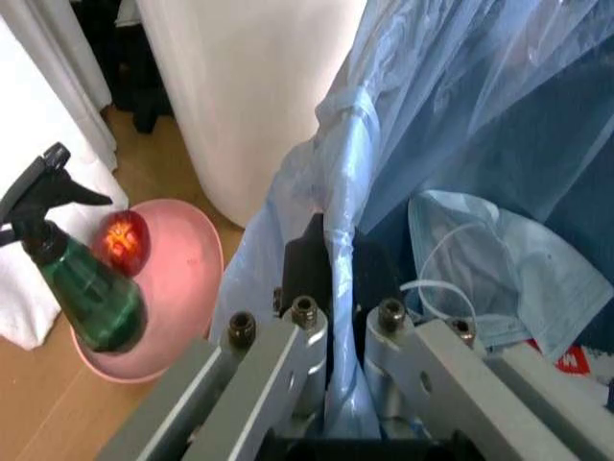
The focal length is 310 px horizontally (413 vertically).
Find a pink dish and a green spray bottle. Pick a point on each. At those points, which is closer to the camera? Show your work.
Pink dish: pixel (179, 278), depth ≈ 45.8 cm
Green spray bottle: pixel (101, 302), depth ≈ 35.4 cm
Compare the depths: 35.4 < 45.8
Answer: green spray bottle
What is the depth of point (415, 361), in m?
0.08
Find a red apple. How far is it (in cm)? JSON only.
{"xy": [122, 244], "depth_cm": 40.0}
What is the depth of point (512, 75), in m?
0.17
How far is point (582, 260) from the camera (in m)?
0.21
